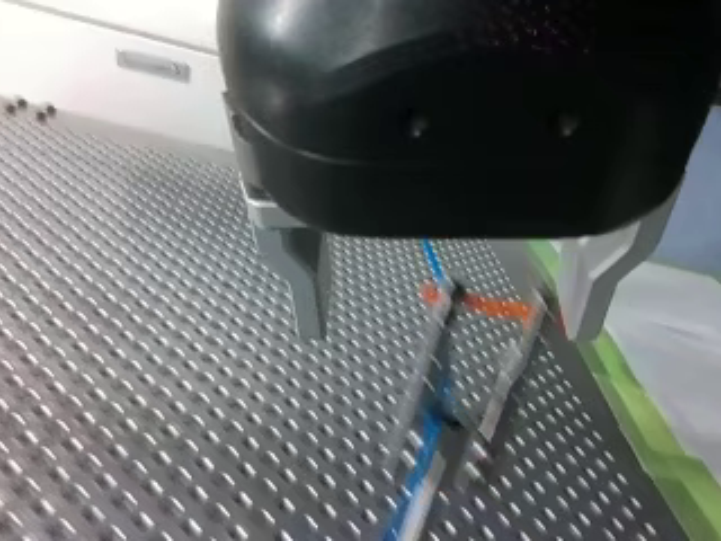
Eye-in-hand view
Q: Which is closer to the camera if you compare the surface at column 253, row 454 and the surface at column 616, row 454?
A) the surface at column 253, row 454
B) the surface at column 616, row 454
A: A)
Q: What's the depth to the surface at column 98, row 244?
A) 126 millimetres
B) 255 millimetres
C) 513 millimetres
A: C)
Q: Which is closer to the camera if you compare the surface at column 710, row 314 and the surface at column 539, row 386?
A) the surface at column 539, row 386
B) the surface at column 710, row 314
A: A)
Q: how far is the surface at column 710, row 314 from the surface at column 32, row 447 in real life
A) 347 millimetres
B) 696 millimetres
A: B)
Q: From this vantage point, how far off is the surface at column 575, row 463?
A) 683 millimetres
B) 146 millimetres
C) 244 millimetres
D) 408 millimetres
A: D)
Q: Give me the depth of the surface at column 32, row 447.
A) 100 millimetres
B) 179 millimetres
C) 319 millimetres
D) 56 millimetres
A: C)
